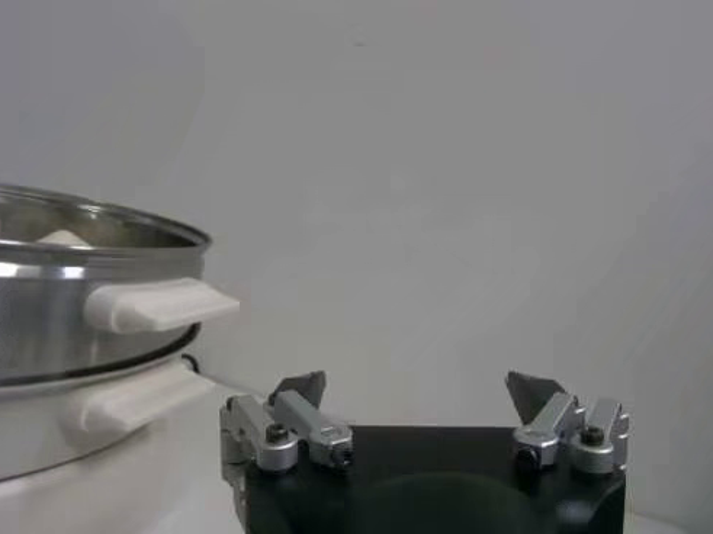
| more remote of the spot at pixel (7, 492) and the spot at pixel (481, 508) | The spot at pixel (7, 492) |
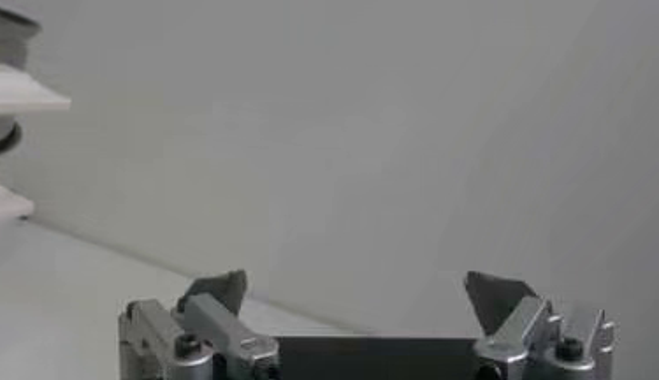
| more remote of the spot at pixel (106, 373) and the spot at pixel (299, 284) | The spot at pixel (299, 284) |
